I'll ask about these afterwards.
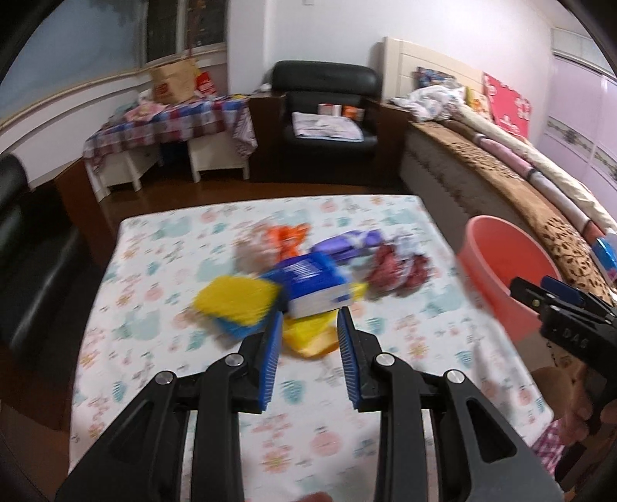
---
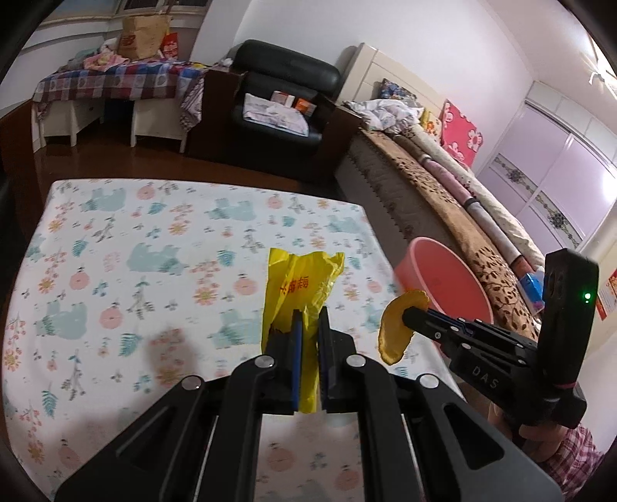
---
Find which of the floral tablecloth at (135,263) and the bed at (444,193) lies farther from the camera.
I think the bed.
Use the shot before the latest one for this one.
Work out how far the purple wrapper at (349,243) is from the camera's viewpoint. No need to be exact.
It's roughly 274 mm from the lens.
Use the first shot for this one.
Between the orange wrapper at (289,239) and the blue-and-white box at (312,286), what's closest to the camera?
I'd say the blue-and-white box.
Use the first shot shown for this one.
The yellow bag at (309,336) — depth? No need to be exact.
Somewhere near 196 mm.
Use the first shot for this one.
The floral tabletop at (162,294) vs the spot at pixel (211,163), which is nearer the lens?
The floral tabletop at (162,294) is closest.
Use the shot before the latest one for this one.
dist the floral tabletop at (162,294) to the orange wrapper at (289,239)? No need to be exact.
Estimated: 164 mm.
